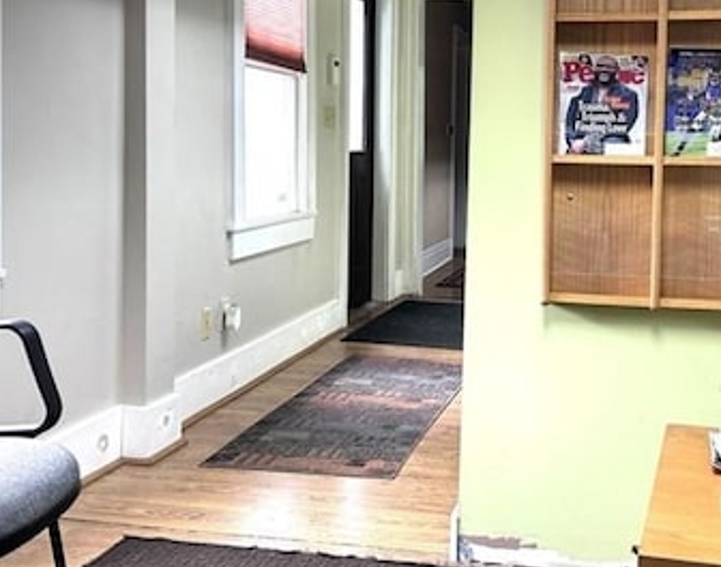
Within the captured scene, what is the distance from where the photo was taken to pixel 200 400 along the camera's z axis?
3.89 m

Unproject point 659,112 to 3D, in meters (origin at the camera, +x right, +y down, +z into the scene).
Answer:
(0.68, -0.39, 2.23)

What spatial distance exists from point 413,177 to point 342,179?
1.07 m

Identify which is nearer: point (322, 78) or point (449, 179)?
point (322, 78)

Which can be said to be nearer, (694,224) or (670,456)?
(670,456)

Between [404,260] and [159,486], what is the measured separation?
3650 millimetres

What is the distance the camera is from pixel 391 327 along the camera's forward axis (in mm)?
5660

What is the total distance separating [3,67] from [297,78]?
7.60ft

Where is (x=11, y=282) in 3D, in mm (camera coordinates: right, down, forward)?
(-930, -7, 2753)

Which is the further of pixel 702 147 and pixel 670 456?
pixel 702 147

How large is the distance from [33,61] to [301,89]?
7.18ft

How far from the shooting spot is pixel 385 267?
6.40 meters

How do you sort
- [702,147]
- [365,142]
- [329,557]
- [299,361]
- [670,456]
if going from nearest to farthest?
[670,456] < [702,147] < [329,557] < [299,361] < [365,142]

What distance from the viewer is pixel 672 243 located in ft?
7.52

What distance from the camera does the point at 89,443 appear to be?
318cm

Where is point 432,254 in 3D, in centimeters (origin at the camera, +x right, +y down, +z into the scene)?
(57, -23, 798)

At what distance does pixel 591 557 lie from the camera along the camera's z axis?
2483 mm

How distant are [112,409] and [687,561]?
2417 mm

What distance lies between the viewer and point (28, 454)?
6.35ft

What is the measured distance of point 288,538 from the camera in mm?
2759

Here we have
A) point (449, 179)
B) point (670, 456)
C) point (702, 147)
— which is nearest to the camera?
point (670, 456)

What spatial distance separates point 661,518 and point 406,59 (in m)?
5.19

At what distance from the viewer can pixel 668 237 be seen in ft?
7.51
